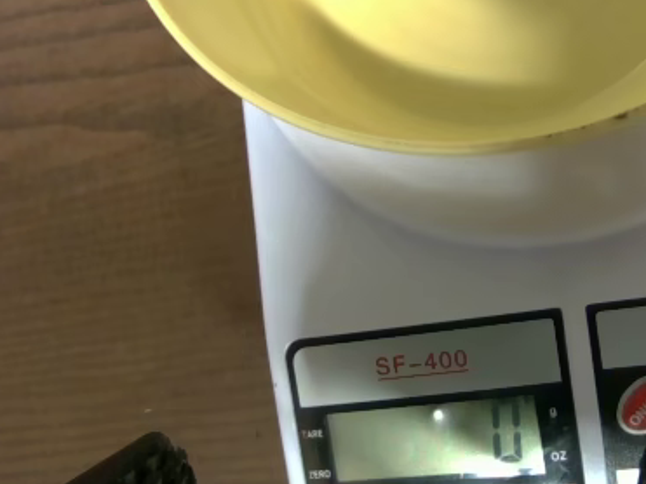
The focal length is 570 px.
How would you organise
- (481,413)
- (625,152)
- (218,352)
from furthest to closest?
(218,352)
(481,413)
(625,152)

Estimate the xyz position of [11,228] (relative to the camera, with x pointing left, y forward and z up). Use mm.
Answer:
(102, 205, 4)

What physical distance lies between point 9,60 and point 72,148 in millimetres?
42

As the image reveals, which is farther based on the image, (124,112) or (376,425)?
(124,112)

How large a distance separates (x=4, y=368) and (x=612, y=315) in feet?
0.618

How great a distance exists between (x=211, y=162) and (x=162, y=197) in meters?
0.019

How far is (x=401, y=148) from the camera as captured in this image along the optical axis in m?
0.077

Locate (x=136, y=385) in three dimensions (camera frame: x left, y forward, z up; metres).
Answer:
(0.056, 0.183, -0.044)

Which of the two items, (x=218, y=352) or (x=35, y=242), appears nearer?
(x=218, y=352)

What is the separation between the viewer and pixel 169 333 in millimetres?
181

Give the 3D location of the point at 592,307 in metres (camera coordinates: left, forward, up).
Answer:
(-0.061, 0.121, -0.015)

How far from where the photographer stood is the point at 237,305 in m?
0.174

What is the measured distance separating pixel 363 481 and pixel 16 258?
0.453ft

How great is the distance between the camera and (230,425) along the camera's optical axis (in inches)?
6.73

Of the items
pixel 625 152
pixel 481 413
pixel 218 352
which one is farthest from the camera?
pixel 218 352

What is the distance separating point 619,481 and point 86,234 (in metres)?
0.171

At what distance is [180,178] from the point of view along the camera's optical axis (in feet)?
0.608

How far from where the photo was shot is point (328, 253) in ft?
0.467

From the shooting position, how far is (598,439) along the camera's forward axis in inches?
4.74

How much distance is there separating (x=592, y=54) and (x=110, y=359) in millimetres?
162

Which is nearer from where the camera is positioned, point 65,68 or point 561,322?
point 561,322

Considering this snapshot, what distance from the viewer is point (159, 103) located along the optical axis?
19.1 centimetres

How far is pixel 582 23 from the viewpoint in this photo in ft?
0.365
